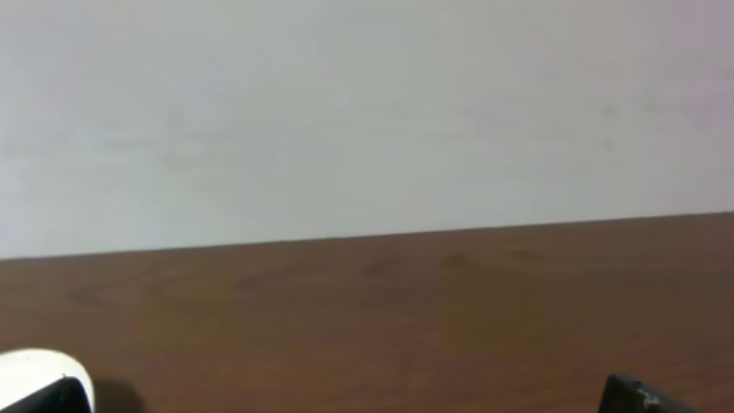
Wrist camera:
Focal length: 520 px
Query: Need to know if point (32,35) is further from the camera than point (274,347). True or false?
Result: true
Query: Check whether point (189,409) lies at a greater depth than point (270,180). True or false?
Result: false
Query: distance from point (32,35) to point (270,180)? A rough figure will do.
Result: The actual distance between point (32,35) and point (270,180) is close to 30 cm.
Query: Range to point (377,61)? A rough figure will do.
Result: The range from the camera to point (377,61) is 56 cm.
Query: In this picture, how far from the camera is point (297,43)? A rough figure will do.
Result: The estimated depth of point (297,43) from the camera is 55 cm.
